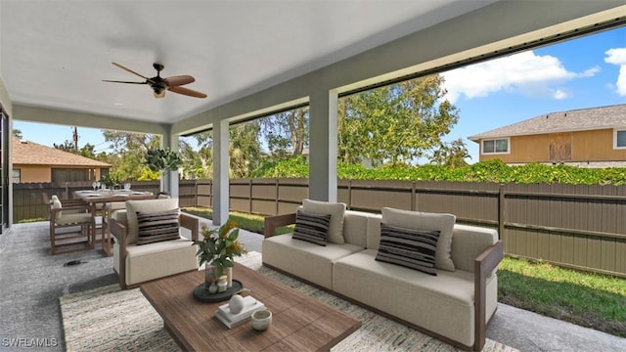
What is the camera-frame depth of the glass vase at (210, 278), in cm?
203.1
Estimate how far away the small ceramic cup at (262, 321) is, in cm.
157.2
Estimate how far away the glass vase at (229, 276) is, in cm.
207.6
